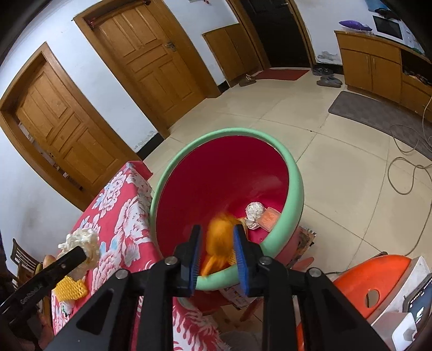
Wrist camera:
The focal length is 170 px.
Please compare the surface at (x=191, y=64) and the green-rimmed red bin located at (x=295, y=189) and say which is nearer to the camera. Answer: Closer: the green-rimmed red bin located at (x=295, y=189)
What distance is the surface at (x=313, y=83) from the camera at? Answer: That's 1.25 metres.
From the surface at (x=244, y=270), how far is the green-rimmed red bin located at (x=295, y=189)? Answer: roughly 0.11 metres
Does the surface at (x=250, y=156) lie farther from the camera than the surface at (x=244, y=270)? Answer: Yes
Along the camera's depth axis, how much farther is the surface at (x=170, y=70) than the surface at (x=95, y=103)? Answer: I'd say 0.50 metres.
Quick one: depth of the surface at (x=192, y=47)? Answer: Close to 1.45 metres.
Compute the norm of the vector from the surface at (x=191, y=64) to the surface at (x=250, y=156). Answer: It comes to 2.12 metres.
